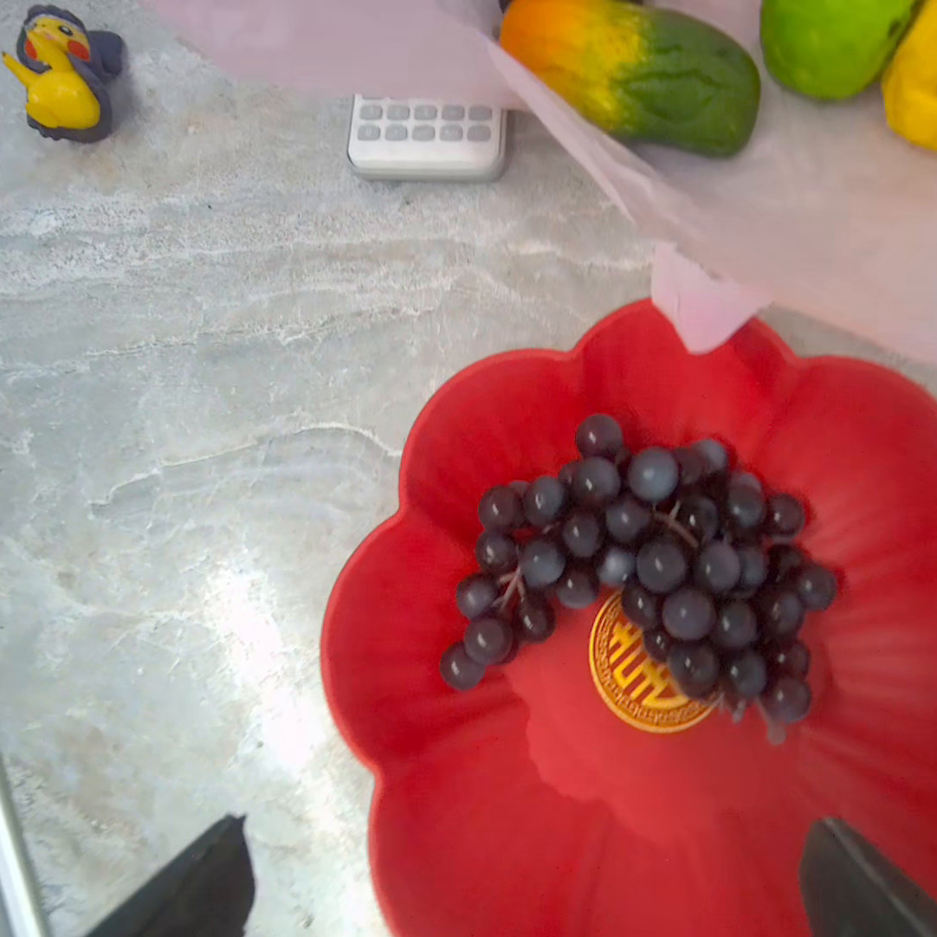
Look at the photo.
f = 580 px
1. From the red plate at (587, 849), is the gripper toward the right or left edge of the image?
left
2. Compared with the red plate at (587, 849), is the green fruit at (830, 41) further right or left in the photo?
right
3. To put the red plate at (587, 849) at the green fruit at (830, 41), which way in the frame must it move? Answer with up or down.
up
